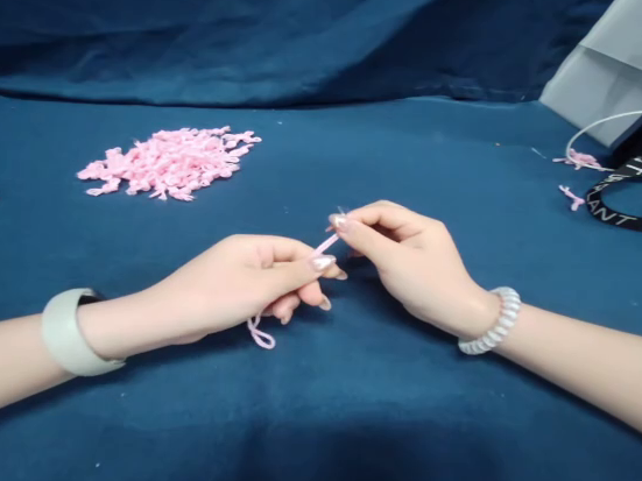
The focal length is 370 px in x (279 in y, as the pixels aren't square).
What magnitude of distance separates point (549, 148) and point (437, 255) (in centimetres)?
42.0

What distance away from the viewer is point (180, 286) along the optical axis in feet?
0.655

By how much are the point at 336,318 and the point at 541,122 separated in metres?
0.594

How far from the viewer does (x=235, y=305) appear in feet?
0.654

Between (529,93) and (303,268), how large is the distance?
659mm

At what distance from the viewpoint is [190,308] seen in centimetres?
19.3

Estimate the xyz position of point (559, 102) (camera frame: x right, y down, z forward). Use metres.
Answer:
(0.417, -0.323, 0.626)

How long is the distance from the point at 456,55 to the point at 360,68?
0.571ft

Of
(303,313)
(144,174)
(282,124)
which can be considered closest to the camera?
(303,313)

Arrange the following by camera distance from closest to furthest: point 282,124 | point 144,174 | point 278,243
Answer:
1. point 278,243
2. point 144,174
3. point 282,124

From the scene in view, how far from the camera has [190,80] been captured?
535 millimetres

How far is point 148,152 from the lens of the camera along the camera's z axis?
386mm

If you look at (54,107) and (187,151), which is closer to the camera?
(187,151)

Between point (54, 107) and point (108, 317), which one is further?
point (54, 107)

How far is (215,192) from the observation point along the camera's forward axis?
0.374 metres

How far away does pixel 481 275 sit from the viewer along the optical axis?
12.51 inches

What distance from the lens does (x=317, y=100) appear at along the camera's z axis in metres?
0.567

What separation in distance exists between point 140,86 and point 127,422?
0.584m

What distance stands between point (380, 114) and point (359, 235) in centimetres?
44.1

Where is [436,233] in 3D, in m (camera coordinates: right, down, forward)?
(0.076, -0.007, 0.241)

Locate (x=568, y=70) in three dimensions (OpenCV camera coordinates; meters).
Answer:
(0.407, -0.372, 0.585)

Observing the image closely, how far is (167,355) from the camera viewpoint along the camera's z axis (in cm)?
23.2

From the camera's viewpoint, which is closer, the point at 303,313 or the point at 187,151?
the point at 303,313
